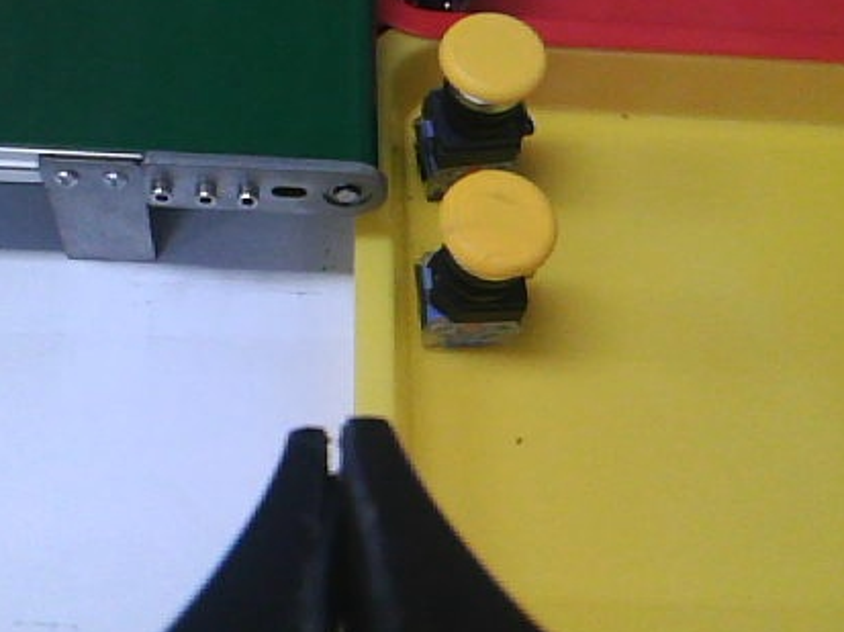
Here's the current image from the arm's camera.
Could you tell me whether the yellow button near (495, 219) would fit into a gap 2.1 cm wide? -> no
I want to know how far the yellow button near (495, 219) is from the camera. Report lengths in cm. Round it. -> 32
